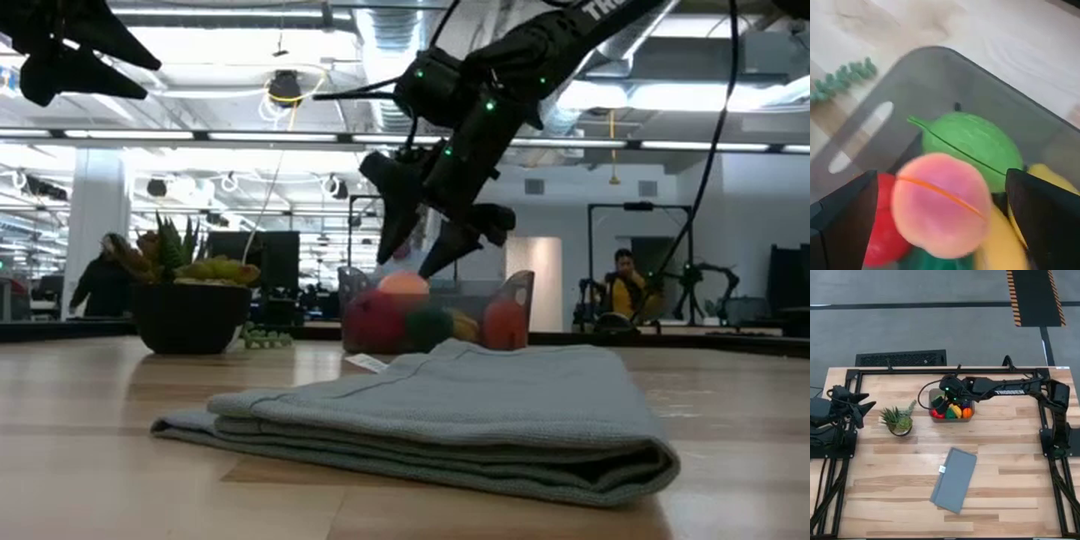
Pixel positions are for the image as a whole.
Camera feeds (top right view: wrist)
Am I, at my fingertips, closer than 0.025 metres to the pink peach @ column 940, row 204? yes
